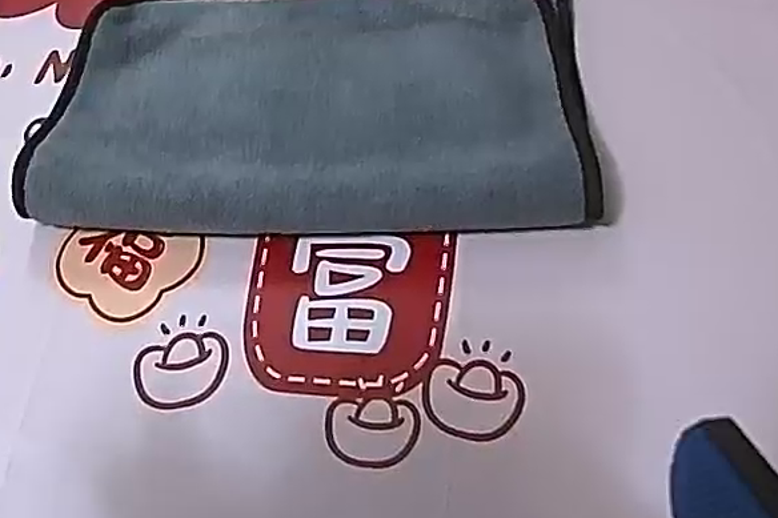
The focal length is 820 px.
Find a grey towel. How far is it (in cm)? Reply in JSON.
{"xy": [380, 107], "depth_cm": 43.0}
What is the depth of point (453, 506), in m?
0.30
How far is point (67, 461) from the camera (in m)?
0.34
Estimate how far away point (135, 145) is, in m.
0.43
